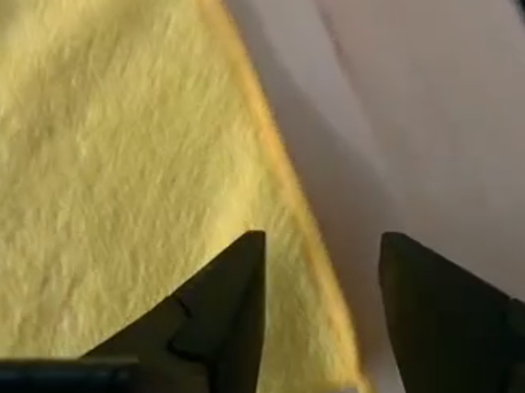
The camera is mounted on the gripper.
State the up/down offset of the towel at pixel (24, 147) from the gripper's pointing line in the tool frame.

up 11 mm

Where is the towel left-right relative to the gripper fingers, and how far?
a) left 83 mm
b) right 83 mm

a)

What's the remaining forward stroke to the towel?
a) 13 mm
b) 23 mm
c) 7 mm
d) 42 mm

d)

